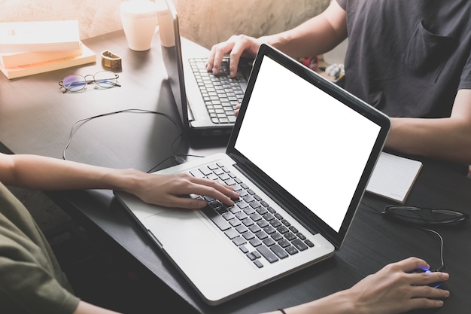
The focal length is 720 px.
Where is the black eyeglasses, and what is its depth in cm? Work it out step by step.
Position in the image: (423, 214)
Edges: (382, 211), (468, 218)
Apparent span = sqrt((468 - 382)^2 + (218 - 211)^2) = 86 px
Actual span ≈ 14.6 cm
Depth = focal length * actual span / apparent span = 720 * 14.6 / 86 = 122.2 cm
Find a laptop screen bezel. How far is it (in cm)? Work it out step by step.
Position in the image: (275, 186)
Edges: (278, 50), (339, 246)
Apparent span = sqrt((339 - 278)^2 + (246 - 50)^2) = 205 px
Actual span ≈ 32.7 cm
Depth = focal length * actual span / apparent span = 720 * 32.7 / 205 = 114.8 cm
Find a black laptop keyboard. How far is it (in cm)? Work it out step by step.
Position in the image: (251, 221)
Edges: (191, 170), (289, 256)
Apparent span = sqrt((289 - 191)^2 + (256 - 170)^2) = 130 px
Actual span ≈ 20.7 cm
Depth = focal length * actual span / apparent span = 720 * 20.7 / 130 = 114.6 cm
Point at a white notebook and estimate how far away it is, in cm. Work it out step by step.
Position in the image: (393, 177)
Edges: (368, 191), (419, 161)
Apparent span = sqrt((419 - 368)^2 + (191 - 161)^2) = 59 px
Actual span ≈ 10.7 cm
Depth = focal length * actual span / apparent span = 720 * 10.7 / 59 = 130.6 cm
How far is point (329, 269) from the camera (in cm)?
111.3
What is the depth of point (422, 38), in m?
1.60
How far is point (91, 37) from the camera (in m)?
1.76
